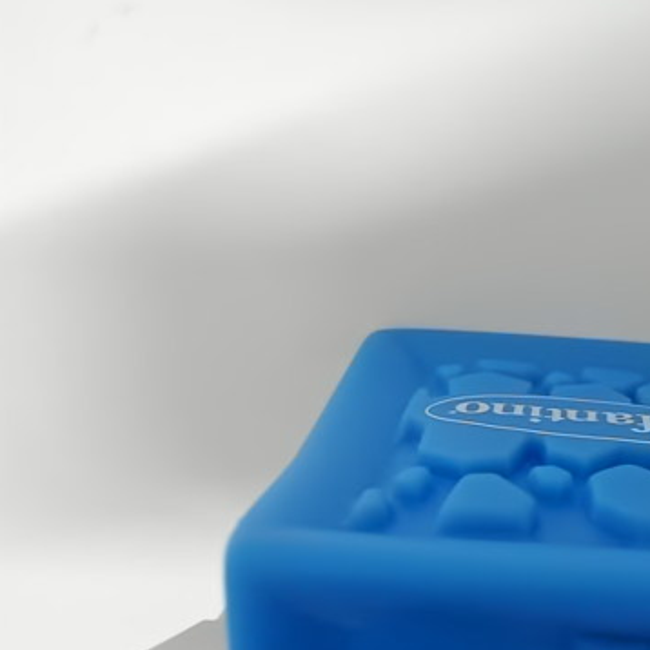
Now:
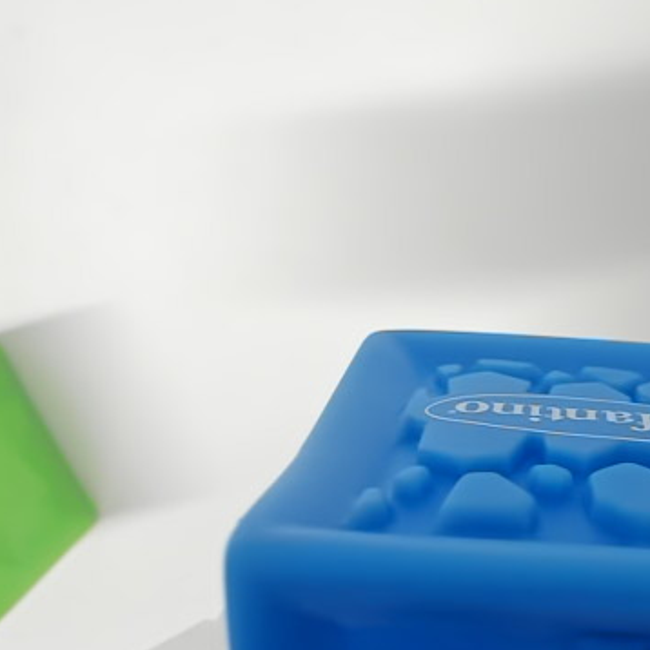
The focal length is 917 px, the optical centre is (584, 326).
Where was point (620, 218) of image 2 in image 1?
[95, 535]
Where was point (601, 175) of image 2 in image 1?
[38, 469]
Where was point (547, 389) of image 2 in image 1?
moved
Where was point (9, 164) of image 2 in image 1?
out of view
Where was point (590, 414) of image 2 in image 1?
moved
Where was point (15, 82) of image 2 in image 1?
out of view
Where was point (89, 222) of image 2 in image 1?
out of view
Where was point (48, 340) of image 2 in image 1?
out of view
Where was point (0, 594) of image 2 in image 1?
out of view
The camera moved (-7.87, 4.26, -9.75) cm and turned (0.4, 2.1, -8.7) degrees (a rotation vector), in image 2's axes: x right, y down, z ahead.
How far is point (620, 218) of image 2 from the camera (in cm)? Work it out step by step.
Match in image 1: (95, 535)
Lens distortion: small
Without the rotation = (95, 535) rotated by (-0.4, -2.1, 8.7) degrees = (23, 465)
Shift in x = 23 - 620 = -597 px
Pixels from centre = 23 - 584 = -561 px
Depth = (focal length * move right - pixels from centre * move ahead) / shift = (917 * (-7.87) - (-561) * (-9.75)) / (-597) = (-7216.79 - 5469.75) / (-597) = -12686.54 / (-597) = 21.3 cm
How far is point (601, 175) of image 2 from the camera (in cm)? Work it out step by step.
Match in image 1: (38, 469)
Lens distortion: small
Without the rotation = (38, 469) rotated by (-0.4, -2.1, 8.7) degrees = (-25, 390)
Shift in x = -25 - 601 = -626 px
Pixels from centre = -25 - 584 = -609 px
Depth = (focal length * move right - pixels from centre * move ahead) / shift = (917 * (-7.87) - (-609) * (-9.75)) / (-626) = (-7216.79 - 5937.75) / (-626) = -13154.54 / (-626) = 21.0 cm
